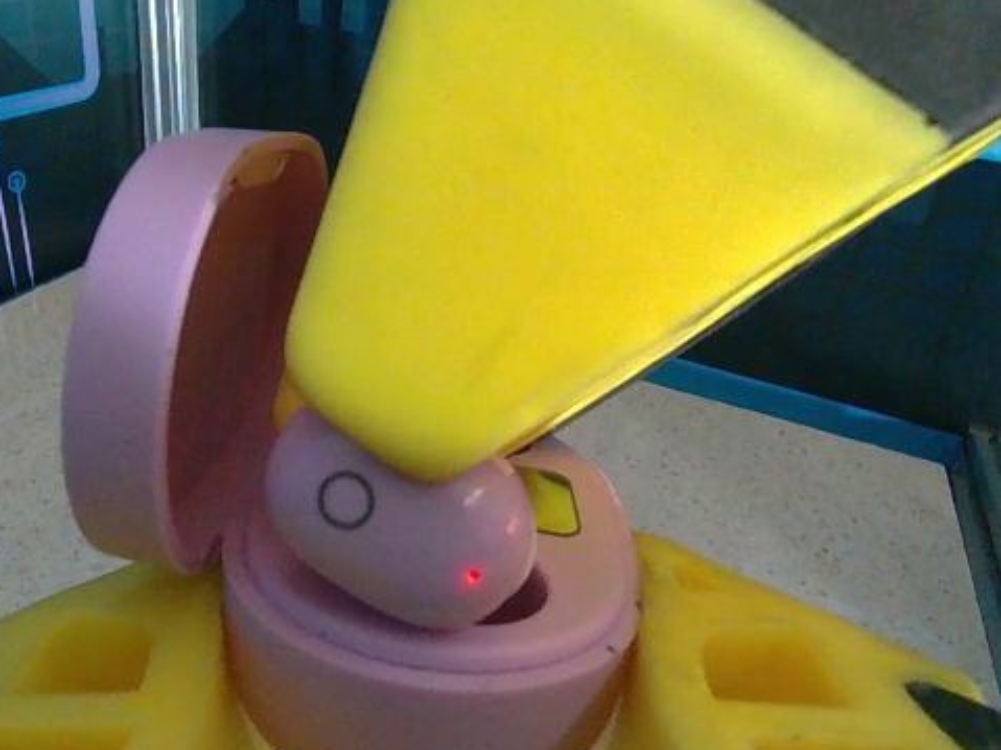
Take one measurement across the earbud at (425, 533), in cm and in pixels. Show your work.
Actual size: about 2.1 cm
Opposite edges: (266, 493), (534, 562)
Apparent size = sqrt((534 - 266)^2 + (562 - 493)^2) = 277 px
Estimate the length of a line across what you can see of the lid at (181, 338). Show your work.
Actual size: about 3.5 cm
Opposite edges: (133, 558), (227, 129)
Apparent size = sqrt((227 - 133)^2 + (558 - 129)^2) = 439 px
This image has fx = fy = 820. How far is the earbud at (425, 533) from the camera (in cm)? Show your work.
Distance = focal length * actual size / apparent size = 820 * 2.1 / 277 = 6.2 cm
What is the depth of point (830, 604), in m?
0.434
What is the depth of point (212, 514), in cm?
7.4
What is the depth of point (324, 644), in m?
0.060
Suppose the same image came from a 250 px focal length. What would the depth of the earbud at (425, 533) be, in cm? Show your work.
Distance = focal length * actual size / apparent size = 250 * 2.1 / 277 = 1.9 cm
